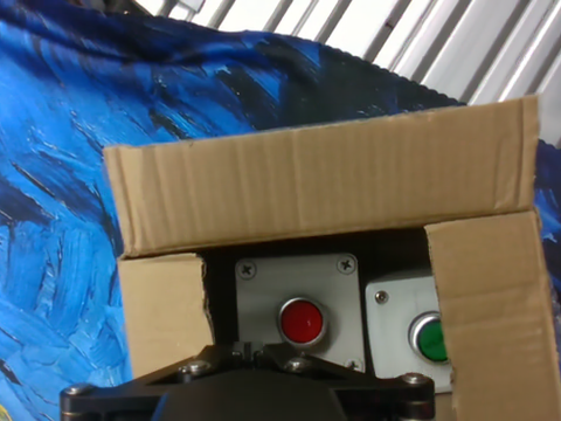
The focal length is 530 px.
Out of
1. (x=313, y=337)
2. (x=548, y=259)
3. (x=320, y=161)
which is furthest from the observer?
(x=548, y=259)

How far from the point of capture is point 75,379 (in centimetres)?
40.3

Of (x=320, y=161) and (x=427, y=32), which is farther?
(x=427, y=32)

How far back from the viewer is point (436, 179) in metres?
0.254

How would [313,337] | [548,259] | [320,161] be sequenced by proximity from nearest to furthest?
[320,161]
[313,337]
[548,259]

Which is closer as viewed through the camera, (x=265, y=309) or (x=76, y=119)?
(x=265, y=309)

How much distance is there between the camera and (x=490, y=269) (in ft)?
0.844

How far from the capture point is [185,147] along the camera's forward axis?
241 millimetres

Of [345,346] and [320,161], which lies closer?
[320,161]

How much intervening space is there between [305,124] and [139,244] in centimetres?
19.4

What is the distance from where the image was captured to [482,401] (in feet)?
0.821

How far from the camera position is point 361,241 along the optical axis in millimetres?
356

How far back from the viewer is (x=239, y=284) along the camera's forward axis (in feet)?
1.036

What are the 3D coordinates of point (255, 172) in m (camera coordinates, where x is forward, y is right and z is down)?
(0.247, -0.012, -0.018)

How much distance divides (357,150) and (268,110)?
0.588 ft

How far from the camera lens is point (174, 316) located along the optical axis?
261mm

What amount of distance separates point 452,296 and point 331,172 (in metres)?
0.081

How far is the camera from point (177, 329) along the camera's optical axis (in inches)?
10.22

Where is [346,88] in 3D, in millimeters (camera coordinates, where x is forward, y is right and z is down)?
(411, 51, -94)

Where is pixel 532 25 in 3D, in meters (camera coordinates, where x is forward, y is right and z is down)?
(0.417, 0.193, -0.143)

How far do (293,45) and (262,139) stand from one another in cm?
19.3

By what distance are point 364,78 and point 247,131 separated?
99 mm

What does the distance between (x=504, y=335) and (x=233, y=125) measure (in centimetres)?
24.6
